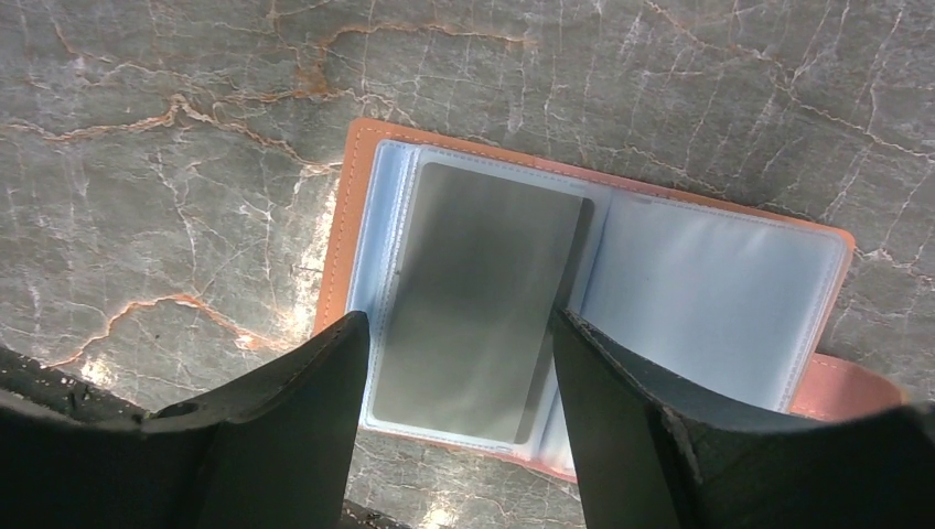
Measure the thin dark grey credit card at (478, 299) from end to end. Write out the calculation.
Actual size ≈ 8.7 cm
Endpoints: (447, 431), (507, 180)
Size in pixels = √((507 - 447)² + (431 - 180)²) = 258 px
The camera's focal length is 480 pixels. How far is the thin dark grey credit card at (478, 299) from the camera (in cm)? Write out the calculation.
Depth = focal length × actual size / size in pixels = 480 × 8.7 / 258 = 16.2 cm
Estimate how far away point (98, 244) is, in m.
0.166
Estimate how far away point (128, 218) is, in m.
0.163
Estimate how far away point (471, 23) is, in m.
0.144
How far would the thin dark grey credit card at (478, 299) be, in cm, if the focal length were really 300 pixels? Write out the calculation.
Depth = focal length × actual size / size in pixels = 300 × 8.7 / 258 = 10.1 cm
